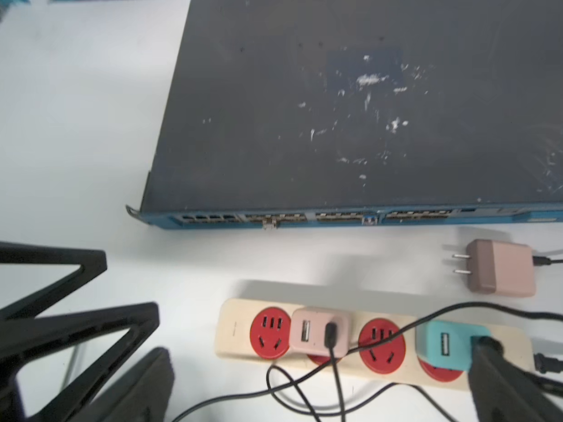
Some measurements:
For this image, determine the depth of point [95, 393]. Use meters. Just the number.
0.171
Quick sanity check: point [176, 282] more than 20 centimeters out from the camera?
yes
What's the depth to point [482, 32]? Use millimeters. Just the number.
296
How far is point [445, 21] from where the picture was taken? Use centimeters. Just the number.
31.2
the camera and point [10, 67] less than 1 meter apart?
yes
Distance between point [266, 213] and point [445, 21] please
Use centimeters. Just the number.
28.2
